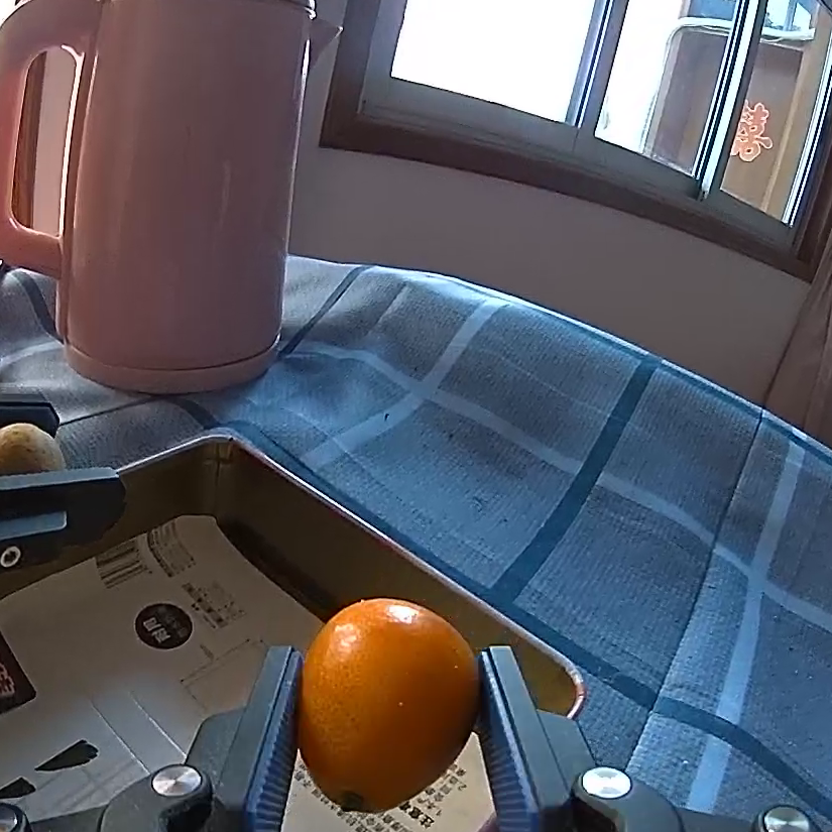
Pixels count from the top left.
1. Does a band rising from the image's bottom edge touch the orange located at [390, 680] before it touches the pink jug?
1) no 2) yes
2)
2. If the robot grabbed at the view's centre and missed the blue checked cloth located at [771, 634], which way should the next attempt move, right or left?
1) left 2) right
2)
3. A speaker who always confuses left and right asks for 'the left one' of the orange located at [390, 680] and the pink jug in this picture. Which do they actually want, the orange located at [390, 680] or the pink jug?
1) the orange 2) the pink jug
1)
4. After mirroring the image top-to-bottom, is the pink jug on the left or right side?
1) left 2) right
1)
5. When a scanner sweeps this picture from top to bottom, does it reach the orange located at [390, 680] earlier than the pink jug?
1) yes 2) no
2)
